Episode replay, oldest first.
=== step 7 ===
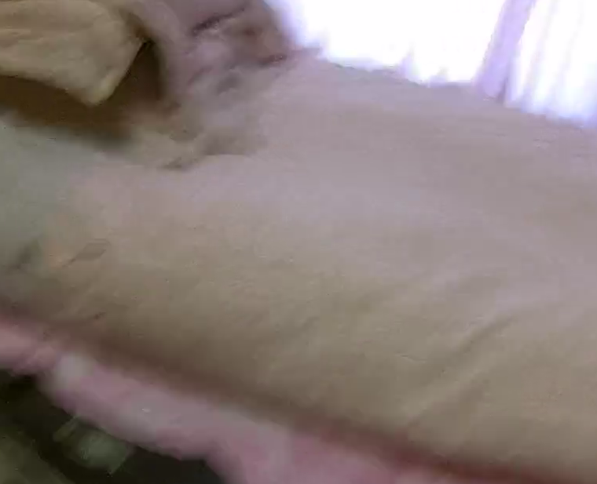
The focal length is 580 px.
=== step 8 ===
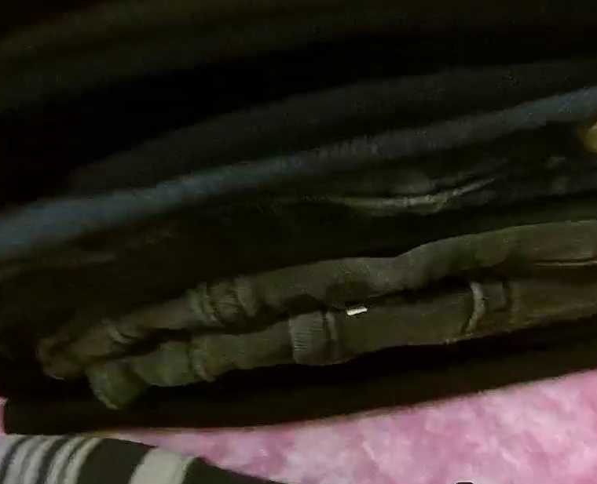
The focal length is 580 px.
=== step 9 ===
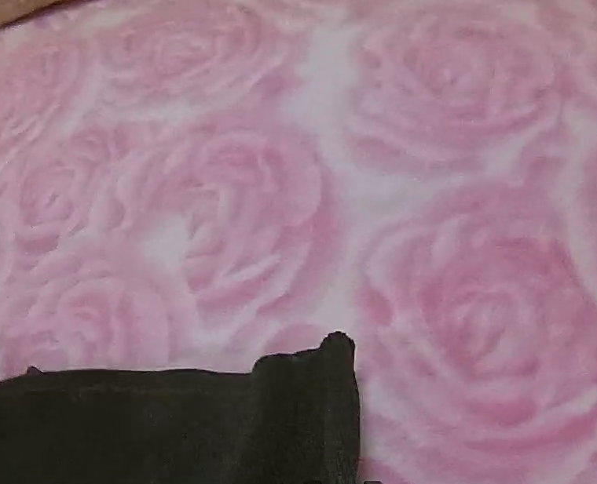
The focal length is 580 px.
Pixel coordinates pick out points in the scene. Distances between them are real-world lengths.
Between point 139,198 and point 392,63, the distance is 16.2 centimetres.
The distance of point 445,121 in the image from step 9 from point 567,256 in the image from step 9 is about 9.8 centimetres.
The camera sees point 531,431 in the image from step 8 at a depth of 19.3 centimetres.
